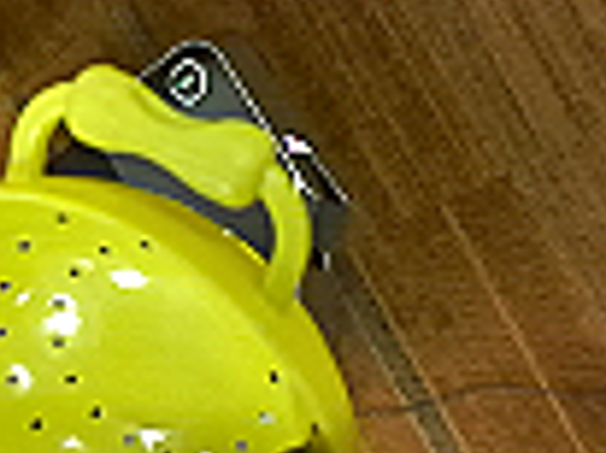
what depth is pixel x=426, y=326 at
1.033 meters
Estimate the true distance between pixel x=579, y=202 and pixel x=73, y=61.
0.973 meters
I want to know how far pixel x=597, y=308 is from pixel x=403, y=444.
0.439 meters
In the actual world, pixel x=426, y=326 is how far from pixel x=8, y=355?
0.955 meters
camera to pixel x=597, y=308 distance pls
0.967 meters
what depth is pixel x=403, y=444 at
1.091 meters
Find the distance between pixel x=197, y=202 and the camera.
0.716 meters
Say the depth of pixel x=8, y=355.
0.145 meters
